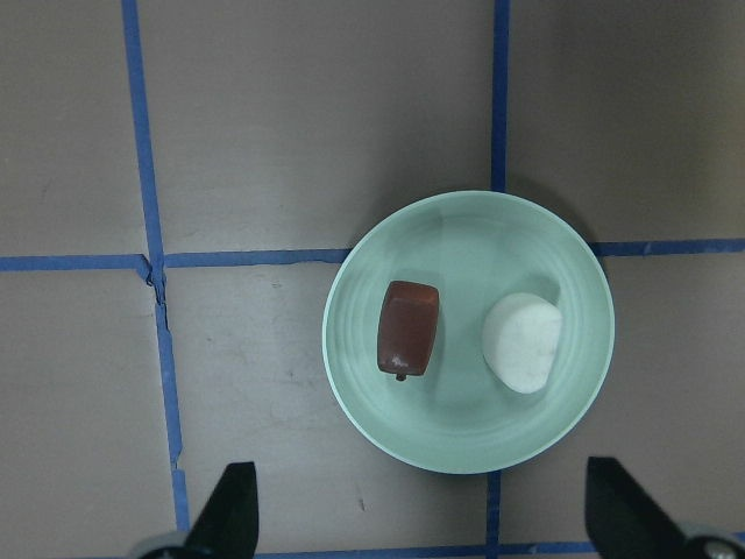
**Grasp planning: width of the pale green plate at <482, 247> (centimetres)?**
approximately 19.7 cm

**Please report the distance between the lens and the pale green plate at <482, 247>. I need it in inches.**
approximately 14.7 in

